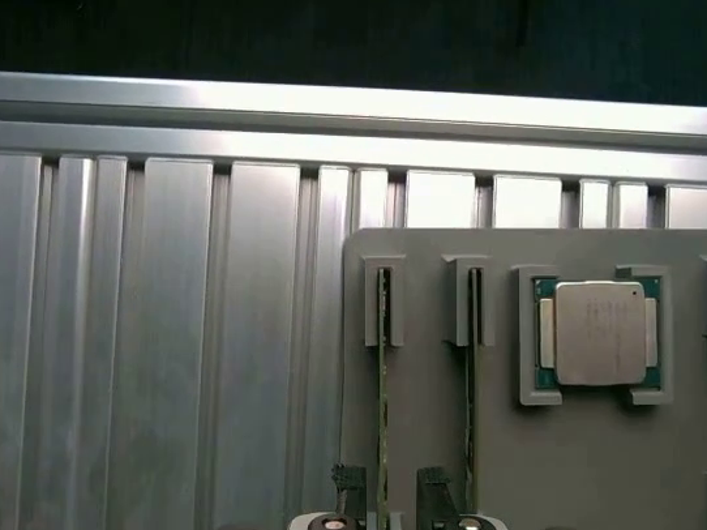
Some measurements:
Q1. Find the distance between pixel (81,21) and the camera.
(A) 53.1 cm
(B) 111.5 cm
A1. B

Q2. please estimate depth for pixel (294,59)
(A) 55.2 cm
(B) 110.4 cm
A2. B

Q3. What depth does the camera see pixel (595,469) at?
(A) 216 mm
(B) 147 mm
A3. A

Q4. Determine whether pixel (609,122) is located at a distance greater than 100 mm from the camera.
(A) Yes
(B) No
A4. A

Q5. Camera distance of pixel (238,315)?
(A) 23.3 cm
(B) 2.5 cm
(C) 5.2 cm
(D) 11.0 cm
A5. A

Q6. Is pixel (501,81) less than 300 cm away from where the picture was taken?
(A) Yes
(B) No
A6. A

